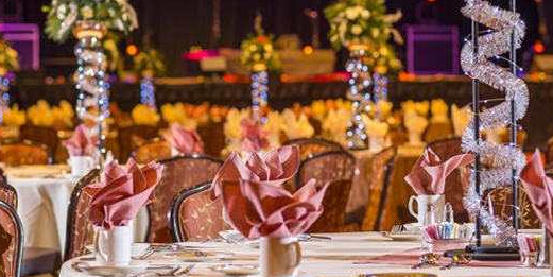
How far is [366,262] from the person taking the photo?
10.7 feet

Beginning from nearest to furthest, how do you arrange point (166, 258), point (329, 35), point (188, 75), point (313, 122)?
point (166, 258)
point (329, 35)
point (313, 122)
point (188, 75)

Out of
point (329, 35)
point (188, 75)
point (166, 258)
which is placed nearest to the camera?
point (166, 258)

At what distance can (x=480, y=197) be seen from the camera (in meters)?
3.36

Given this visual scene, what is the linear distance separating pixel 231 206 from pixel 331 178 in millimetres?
3669

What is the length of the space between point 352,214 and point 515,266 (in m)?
4.52

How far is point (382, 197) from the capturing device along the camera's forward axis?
7.09 metres

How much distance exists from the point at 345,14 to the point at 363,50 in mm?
306

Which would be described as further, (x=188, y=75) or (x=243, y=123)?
(x=188, y=75)

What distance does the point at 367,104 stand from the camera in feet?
31.4

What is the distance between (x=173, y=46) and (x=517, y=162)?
747 inches

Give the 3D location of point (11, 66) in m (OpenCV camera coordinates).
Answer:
(-3.05, -0.83, 15.09)

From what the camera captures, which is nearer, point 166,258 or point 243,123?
point 166,258

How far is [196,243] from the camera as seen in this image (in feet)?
12.4

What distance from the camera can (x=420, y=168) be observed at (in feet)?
12.3

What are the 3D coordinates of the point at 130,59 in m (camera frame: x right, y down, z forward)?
(-1.98, -1.06, 17.73)

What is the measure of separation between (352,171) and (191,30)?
51.3 feet

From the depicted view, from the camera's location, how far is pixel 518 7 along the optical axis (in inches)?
791

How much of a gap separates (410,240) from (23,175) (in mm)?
3524

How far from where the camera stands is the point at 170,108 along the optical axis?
12.1 m

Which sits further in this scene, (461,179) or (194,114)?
(194,114)

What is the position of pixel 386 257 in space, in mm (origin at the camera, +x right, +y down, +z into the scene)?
(287, 309, 3382)

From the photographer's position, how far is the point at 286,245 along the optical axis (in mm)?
2832
